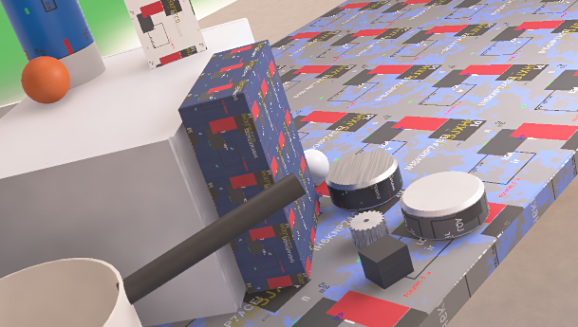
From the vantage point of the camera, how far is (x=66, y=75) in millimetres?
871

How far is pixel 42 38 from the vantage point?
35.22 inches

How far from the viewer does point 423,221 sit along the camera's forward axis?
0.719 metres

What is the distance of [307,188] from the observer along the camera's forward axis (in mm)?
819

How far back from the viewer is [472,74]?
42.94 inches

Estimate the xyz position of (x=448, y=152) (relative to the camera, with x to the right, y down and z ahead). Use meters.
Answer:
(0.192, -0.014, 0.890)

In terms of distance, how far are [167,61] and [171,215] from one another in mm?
275

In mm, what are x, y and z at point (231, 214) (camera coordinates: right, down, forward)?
(-48, 42, 606)

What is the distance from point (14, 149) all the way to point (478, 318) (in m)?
1.396

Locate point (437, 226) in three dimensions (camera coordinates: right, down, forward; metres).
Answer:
(0.143, 0.061, 0.714)

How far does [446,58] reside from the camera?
118.4 cm

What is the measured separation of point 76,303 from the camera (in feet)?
2.247

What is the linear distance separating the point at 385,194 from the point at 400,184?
0.086 feet

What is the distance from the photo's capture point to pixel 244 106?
64.9 cm

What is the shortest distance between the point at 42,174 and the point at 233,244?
0.191 metres

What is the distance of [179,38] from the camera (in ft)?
2.893
